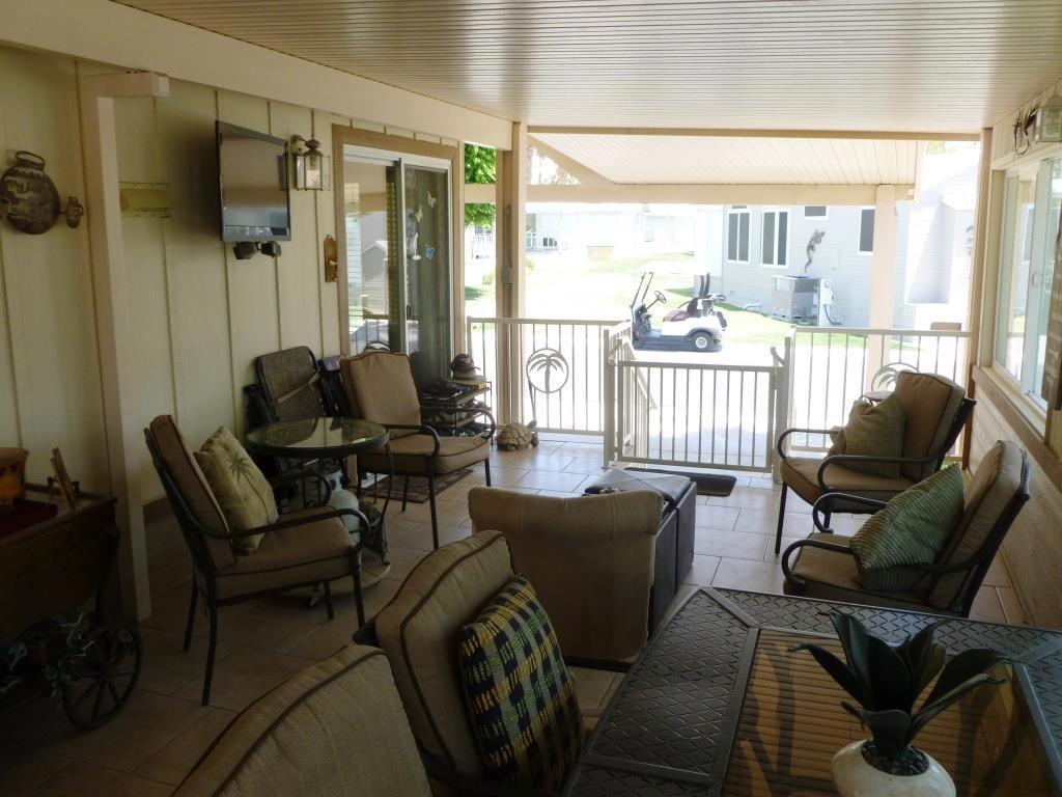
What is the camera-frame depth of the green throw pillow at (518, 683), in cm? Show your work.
Opposite edges: (498, 590), (554, 792)
Actual size across the view: about 46.6 cm
Apparent size = sqrt((554 - 498)^2 + (792 - 590)^2) = 210 px
Focal length: about 860 px
Distance = focal length * actual size / apparent size = 860 * 46.6 / 210 = 190.8 cm
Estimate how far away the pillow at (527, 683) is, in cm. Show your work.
Opposite edges: (500, 587), (558, 791)
Actual size across the view: about 47.1 cm
Apparent size = sqrt((558 - 500)^2 + (791 - 587)^2) = 212 px
Distance = focal length * actual size / apparent size = 860 * 47.1 / 212 = 191.1 cm
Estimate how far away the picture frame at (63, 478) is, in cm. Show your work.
Opposite edges: (51, 449), (74, 507)
Actual size across the view: about 20.5 cm
Apparent size = sqrt((74 - 51)^2 + (507 - 449)^2) = 62 px
Distance = focal length * actual size / apparent size = 860 * 20.5 / 62 = 284.4 cm
